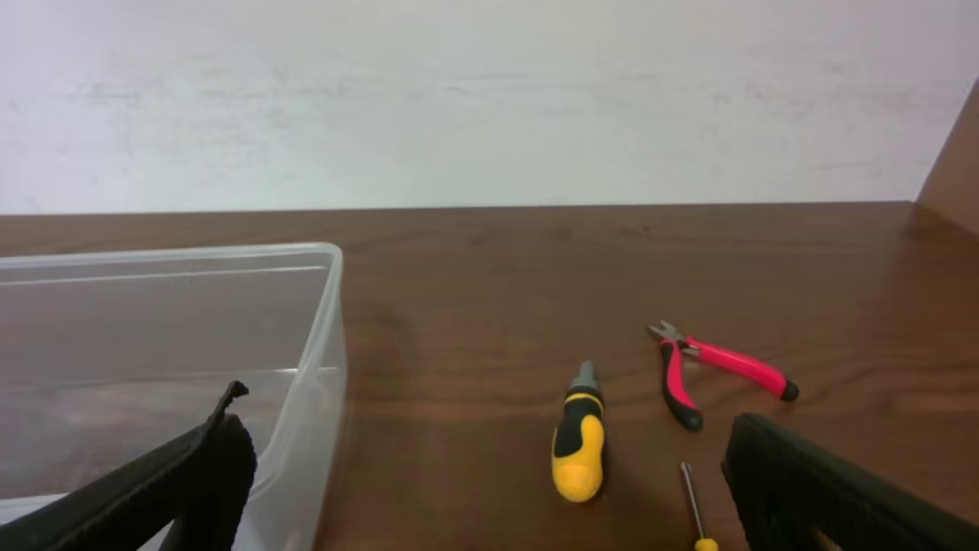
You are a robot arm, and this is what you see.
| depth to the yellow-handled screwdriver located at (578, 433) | 0.273 metres |
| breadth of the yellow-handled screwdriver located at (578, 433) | 0.027 metres |
